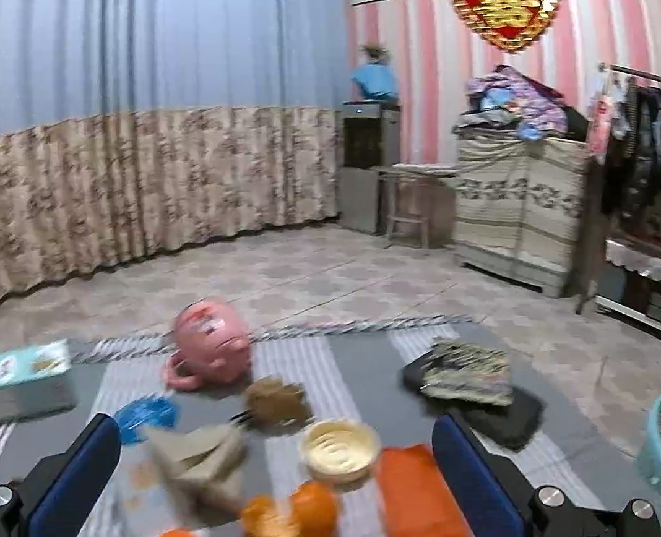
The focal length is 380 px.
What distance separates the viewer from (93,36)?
5.209 feet

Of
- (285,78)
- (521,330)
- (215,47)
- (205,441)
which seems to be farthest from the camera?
(285,78)

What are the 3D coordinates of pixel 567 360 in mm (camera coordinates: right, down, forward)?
(988, 336, 1317)

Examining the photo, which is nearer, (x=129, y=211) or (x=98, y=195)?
(x=98, y=195)

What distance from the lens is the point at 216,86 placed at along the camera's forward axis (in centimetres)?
227.0

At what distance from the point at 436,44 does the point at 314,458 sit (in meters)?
2.96

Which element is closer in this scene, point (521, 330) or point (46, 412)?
point (46, 412)

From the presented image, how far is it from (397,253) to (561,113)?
4.621 ft

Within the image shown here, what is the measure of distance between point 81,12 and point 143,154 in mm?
1033

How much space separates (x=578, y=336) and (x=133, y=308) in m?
2.09

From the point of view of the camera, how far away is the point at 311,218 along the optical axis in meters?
3.08

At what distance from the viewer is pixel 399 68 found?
2719 mm

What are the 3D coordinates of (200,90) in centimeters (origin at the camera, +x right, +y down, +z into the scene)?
(-79.3, -118.2, 220.1)

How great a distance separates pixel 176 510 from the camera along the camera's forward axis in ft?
0.69

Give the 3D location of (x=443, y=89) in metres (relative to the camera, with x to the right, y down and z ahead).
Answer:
(0.867, -1.327, 2.534)

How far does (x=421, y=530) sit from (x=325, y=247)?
2389 millimetres

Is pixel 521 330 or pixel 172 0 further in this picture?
pixel 172 0

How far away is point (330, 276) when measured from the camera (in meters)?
2.07

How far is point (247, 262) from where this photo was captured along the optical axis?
2.26 metres

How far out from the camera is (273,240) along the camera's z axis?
8.852 feet

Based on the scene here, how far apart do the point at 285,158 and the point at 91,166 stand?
4.597 feet

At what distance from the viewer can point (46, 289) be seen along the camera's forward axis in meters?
1.80

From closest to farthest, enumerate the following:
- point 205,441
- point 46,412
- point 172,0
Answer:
point 205,441 → point 46,412 → point 172,0
